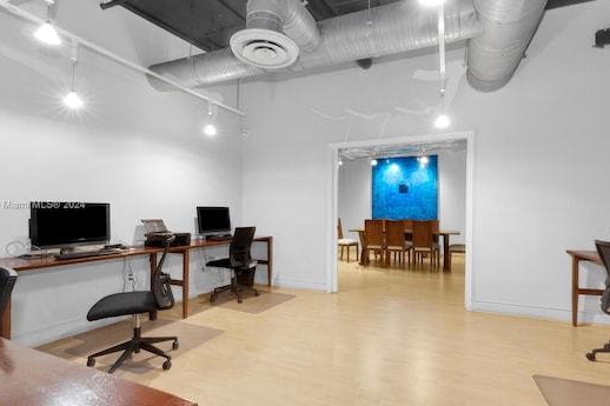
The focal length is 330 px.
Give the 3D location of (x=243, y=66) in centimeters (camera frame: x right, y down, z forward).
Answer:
(-74, -164, 399)

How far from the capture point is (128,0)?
12.0ft

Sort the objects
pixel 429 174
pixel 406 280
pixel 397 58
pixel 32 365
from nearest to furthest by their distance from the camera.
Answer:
pixel 32 365 < pixel 397 58 < pixel 406 280 < pixel 429 174

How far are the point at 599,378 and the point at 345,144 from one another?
367 centimetres

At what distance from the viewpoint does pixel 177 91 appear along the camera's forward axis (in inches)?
179

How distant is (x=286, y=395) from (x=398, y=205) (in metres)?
7.27

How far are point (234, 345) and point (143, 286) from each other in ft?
5.66

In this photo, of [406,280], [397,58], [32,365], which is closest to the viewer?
[32,365]

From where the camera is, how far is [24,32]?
3079 mm

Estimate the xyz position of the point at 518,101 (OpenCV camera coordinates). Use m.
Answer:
(2.56, -1.21, 3.88)

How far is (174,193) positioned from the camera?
4.54 meters

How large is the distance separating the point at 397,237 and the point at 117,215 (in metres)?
4.97

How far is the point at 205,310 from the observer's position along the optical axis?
13.7 feet

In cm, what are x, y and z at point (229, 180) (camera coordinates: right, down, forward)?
(-124, -36, 544)

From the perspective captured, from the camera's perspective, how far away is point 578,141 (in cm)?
363

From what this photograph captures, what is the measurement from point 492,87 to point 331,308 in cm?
339

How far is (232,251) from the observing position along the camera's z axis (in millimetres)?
4420

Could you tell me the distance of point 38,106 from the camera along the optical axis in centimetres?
317

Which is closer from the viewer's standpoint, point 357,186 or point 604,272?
point 604,272

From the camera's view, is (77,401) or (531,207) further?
(531,207)

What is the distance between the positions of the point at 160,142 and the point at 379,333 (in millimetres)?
3544

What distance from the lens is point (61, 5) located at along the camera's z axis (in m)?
3.39

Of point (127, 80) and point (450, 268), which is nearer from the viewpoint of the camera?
point (127, 80)
